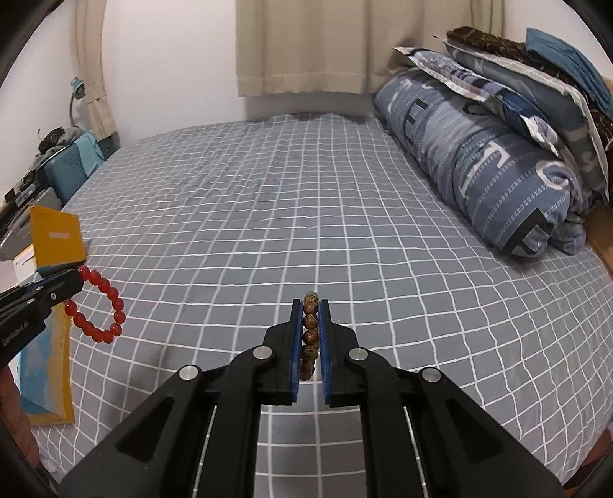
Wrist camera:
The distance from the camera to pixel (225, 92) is 0.85 metres.
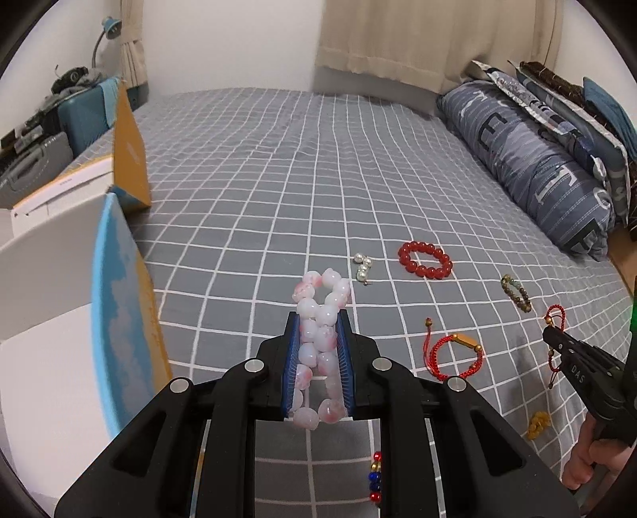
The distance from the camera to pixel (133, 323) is 0.13 metres.
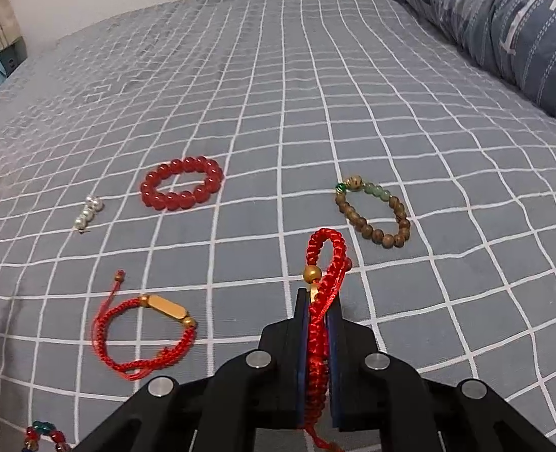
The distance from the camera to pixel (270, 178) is 0.26 metres.
